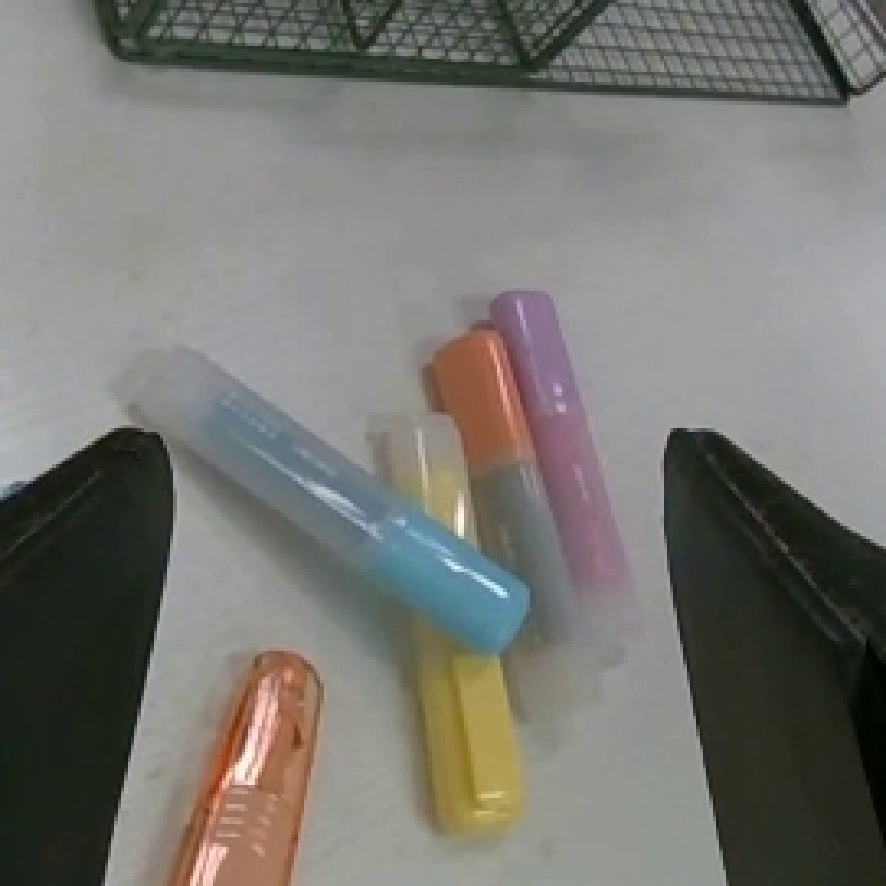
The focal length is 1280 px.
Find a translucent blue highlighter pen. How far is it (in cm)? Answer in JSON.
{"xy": [423, 563], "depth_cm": 33.3}
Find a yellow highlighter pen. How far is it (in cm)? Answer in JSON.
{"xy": [472, 743], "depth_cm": 33.2}
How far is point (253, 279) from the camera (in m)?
0.384
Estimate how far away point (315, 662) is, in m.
0.335
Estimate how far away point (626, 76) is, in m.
0.548
